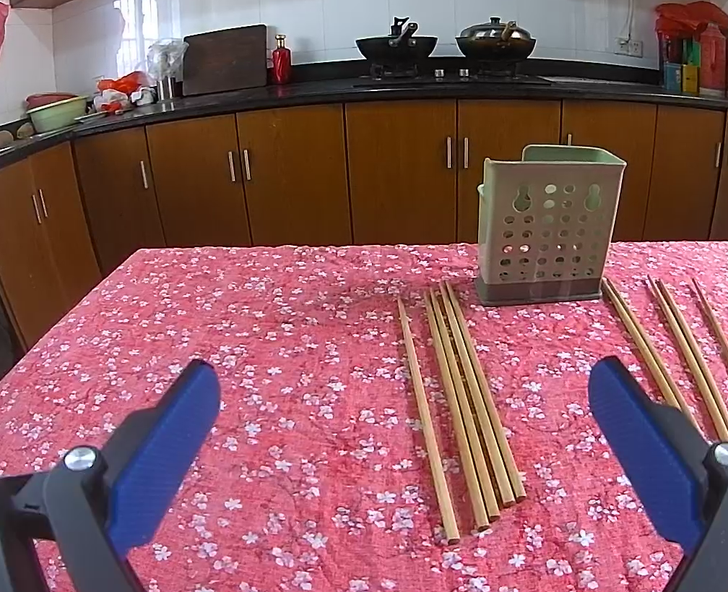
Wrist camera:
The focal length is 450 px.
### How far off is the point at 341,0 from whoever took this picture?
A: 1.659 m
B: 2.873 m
A: 1.659 m

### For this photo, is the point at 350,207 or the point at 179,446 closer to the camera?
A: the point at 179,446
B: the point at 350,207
A: the point at 179,446

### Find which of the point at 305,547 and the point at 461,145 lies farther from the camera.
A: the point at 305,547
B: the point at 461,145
B: the point at 461,145

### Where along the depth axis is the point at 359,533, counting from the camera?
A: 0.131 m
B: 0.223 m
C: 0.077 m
B: 0.223 m

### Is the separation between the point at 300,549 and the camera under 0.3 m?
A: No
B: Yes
B: Yes

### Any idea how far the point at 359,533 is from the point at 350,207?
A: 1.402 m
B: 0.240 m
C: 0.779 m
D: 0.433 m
A: 1.402 m

